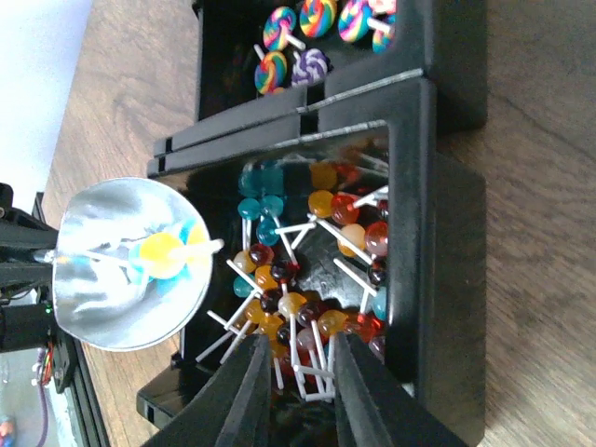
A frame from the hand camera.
The z-distance from the camera to the point at x=426, y=369 is 0.08 m.
The camera depth at the point at x=494, y=204 is 0.14 m.
The camera sees the point at x=31, y=318 at a depth of 0.49 m.
Between the point at x=425, y=287 and the point at x=521, y=399, the nearer to the camera turns out to be the point at x=425, y=287.
Seen from the camera, the point at x=578, y=249 lies at a depth of 0.12 m.
